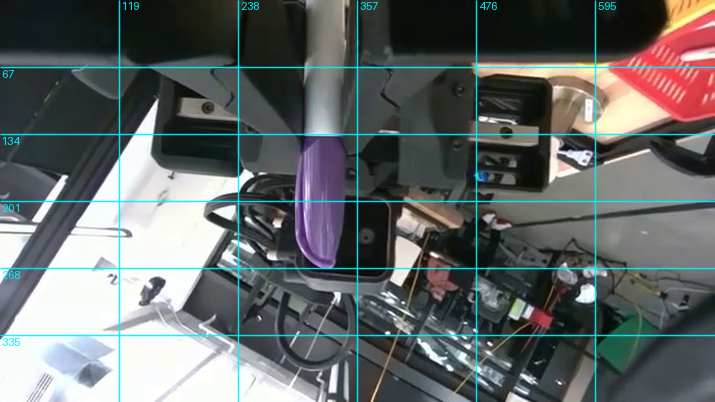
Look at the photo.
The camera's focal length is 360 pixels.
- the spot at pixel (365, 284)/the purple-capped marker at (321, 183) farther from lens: spot at pixel (365, 284)
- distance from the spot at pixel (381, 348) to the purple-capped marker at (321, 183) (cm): 468.5
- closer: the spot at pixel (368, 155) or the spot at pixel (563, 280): spot at pixel (368, 155)
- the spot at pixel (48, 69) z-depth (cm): 200.4
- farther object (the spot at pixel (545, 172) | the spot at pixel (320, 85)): spot at pixel (545, 172)
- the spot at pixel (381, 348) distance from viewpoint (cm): 438.7
